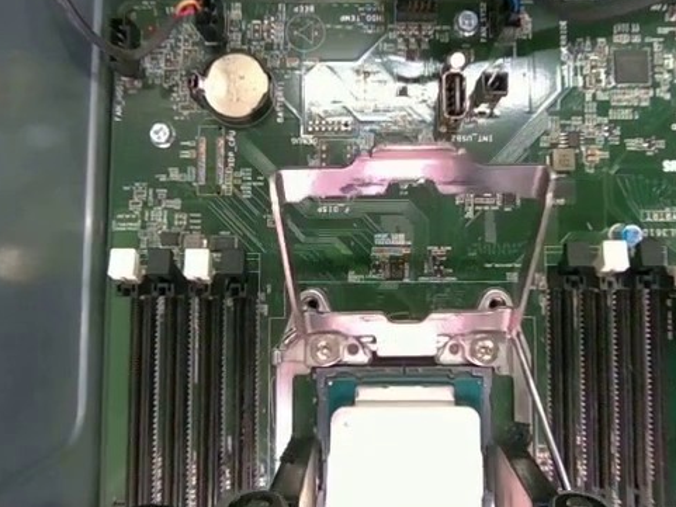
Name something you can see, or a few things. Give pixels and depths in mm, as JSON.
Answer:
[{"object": "cpu", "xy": [402, 461], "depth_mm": 154}]

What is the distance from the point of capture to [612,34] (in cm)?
16.7

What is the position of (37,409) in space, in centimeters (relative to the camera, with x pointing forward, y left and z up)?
(14.6, 7.6, -3.9)

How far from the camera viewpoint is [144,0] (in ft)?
0.578

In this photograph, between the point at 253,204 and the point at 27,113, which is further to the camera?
the point at 253,204

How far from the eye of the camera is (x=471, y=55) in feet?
0.556

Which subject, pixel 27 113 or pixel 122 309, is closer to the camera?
pixel 27 113

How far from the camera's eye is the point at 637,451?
0.160 meters

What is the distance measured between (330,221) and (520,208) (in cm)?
5.8

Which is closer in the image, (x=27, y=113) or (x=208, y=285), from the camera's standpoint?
(x=27, y=113)

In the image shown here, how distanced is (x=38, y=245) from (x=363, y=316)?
0.290 feet

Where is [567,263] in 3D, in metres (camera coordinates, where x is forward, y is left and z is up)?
(0.151, -0.063, -0.003)

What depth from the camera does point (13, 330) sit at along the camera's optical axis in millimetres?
136

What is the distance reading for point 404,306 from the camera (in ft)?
0.552

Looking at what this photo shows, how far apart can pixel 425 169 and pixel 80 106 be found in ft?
0.338

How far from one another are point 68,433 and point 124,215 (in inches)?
2.51

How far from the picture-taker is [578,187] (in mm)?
166

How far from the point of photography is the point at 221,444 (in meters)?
0.170
